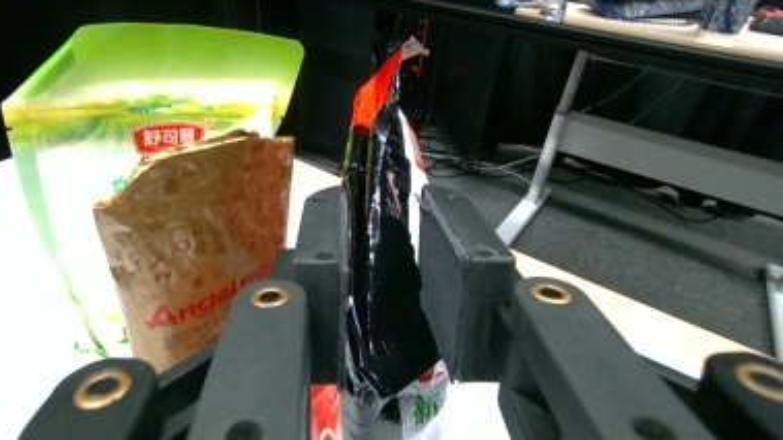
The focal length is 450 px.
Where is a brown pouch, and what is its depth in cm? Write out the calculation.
Pixel: (197, 255)
Edge pixels: (112, 275), (283, 227)
Apparent size = sqrt((283 - 112)**2 + (275 - 227)**2) = 178 px
Actual size ~ 7.8 cm
Depth = focal length * actual size / apparent size = 450 * 7.8 / 178 = 19.7 cm
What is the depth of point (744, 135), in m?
1.561
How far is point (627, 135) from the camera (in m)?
1.453
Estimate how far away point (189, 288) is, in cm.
19.6
